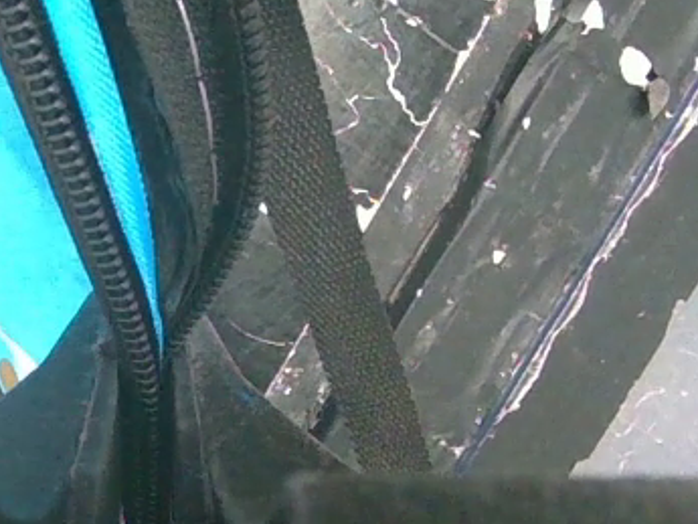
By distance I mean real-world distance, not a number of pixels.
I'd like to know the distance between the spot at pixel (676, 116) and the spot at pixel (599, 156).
0.037 metres
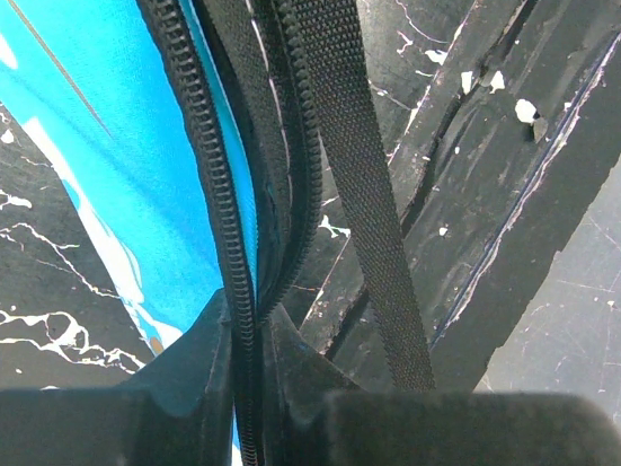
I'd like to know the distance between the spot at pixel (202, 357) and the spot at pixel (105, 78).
0.169 metres
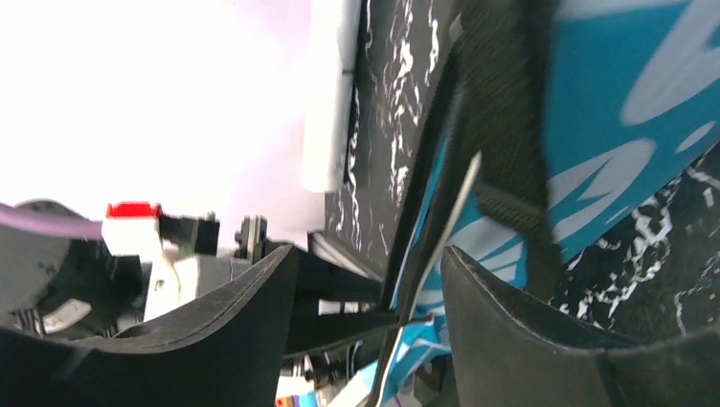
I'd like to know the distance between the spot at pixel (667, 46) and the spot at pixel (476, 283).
0.081 metres
